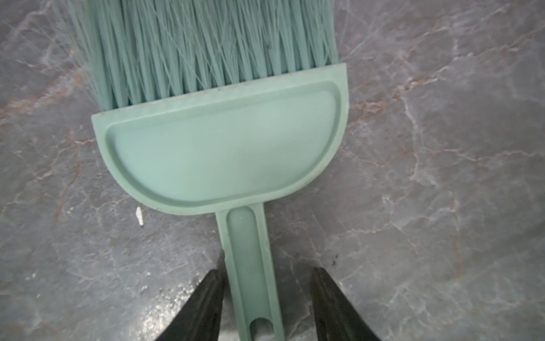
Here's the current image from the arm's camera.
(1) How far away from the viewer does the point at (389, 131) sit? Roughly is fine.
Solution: 10 cm.
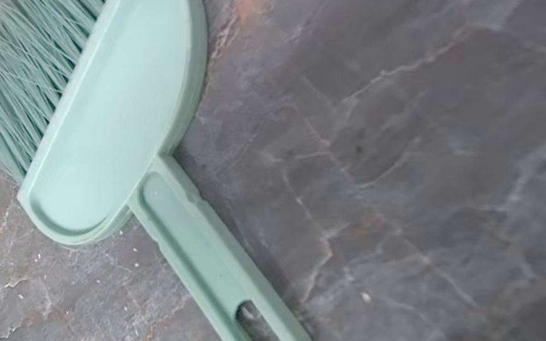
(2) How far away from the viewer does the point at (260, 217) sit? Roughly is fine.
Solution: 13 cm.
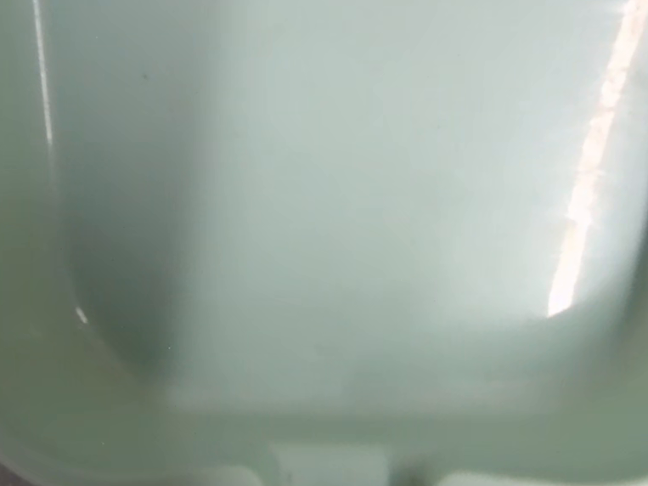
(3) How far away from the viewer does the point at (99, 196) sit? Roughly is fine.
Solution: 12 cm.
